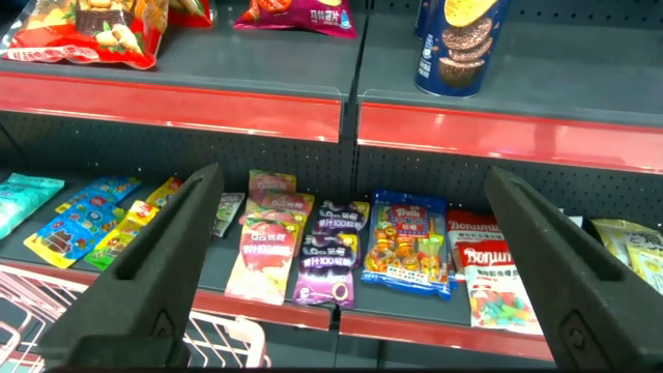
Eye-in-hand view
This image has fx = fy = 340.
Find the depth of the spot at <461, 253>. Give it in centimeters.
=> 64.5
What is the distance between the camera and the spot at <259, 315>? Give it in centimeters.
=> 60.2
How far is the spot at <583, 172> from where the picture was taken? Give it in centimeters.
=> 68.9
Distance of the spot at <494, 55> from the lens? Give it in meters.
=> 0.414
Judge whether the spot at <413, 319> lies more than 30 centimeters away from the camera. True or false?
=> True
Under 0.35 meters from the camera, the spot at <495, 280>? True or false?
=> False
